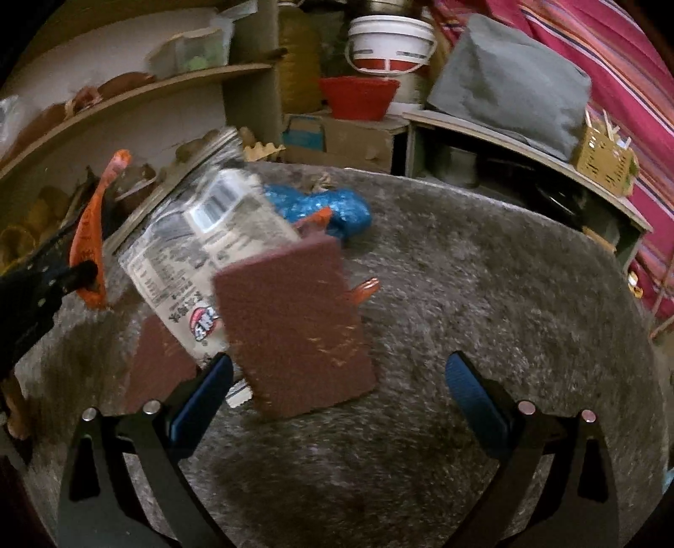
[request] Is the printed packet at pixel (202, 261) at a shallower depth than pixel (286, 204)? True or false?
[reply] True.
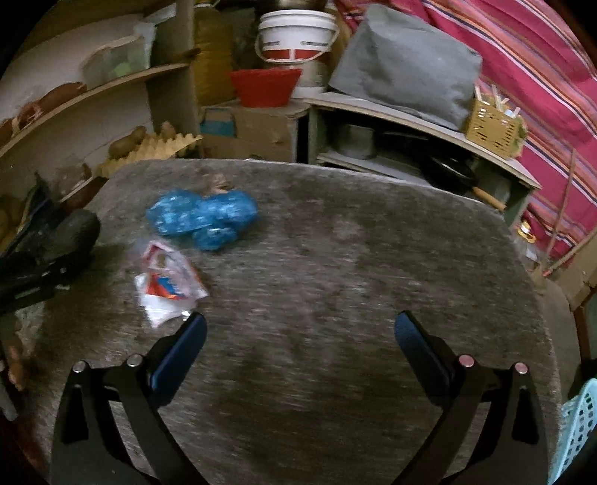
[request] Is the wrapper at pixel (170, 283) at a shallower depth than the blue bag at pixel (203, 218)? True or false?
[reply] True.
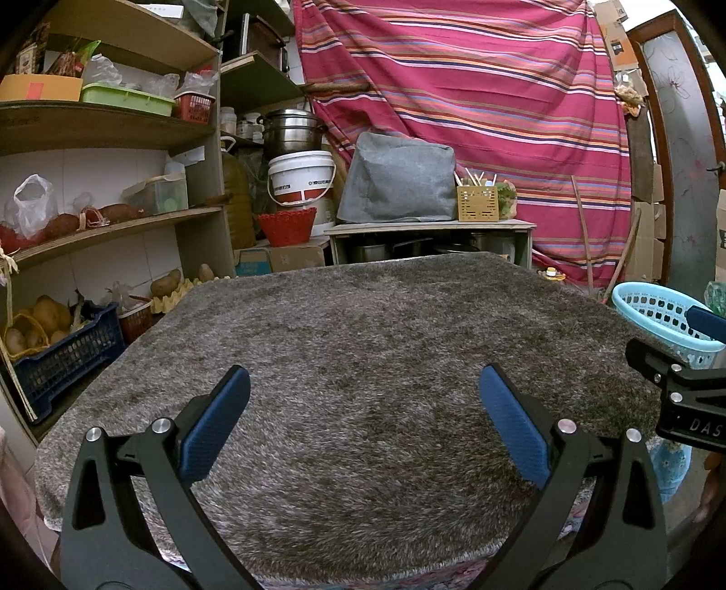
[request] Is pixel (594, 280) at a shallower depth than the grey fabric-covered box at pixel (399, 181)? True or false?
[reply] False.
